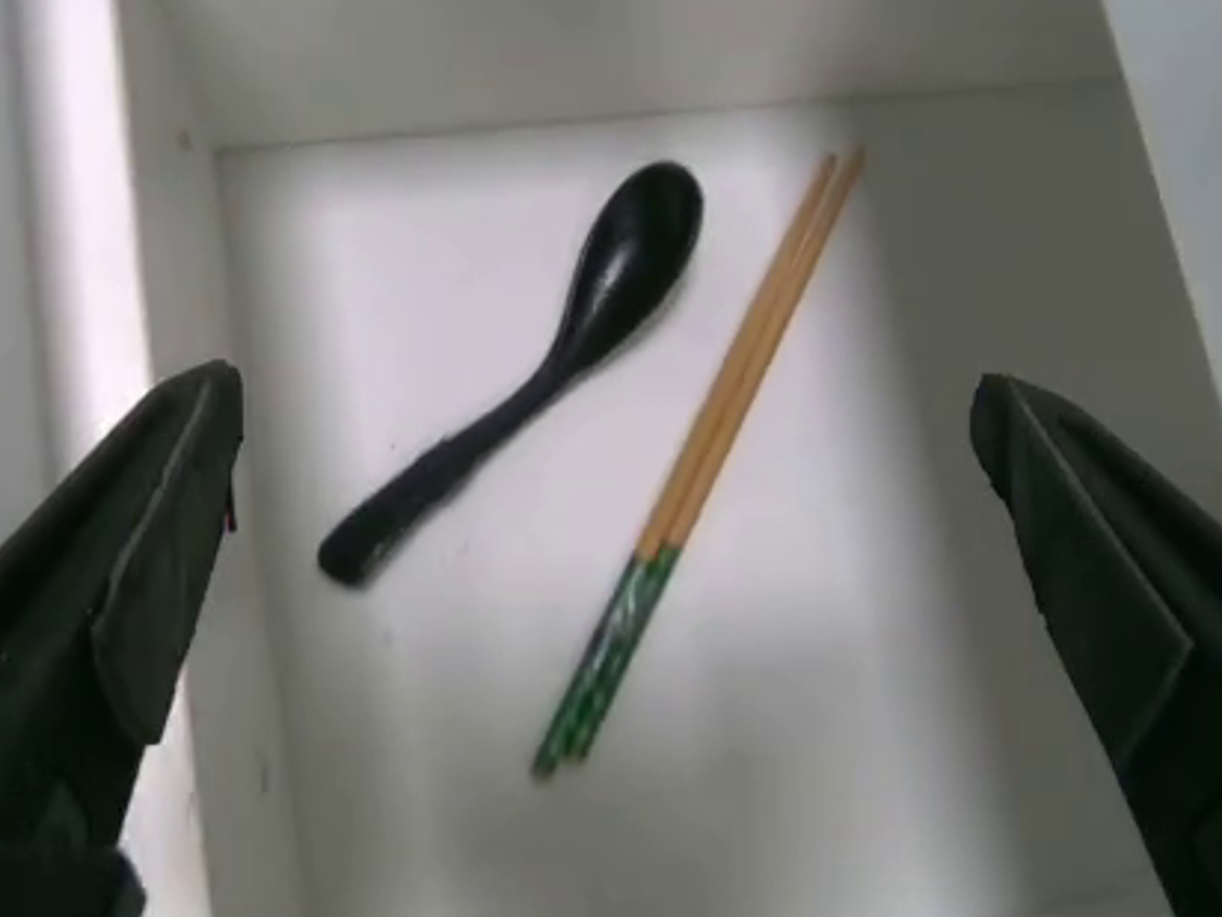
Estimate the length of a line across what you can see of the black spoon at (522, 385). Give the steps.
Real span ~ 16.5 cm
Edges: (357, 584), (693, 180)
Span in the image = sqrt((693 - 357)**2 + (584 - 180)**2) = 525 px
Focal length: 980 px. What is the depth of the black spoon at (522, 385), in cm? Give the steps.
Depth = focal length * real span / span in the image = 980 * 16.5 / 525 = 30.8 cm
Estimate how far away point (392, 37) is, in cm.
27.2
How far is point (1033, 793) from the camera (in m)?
0.30
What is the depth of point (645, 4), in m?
0.28
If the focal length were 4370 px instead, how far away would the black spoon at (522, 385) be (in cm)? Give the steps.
Depth = focal length * real span / span in the image = 4370 * 16.5 / 525 = 137.3 cm
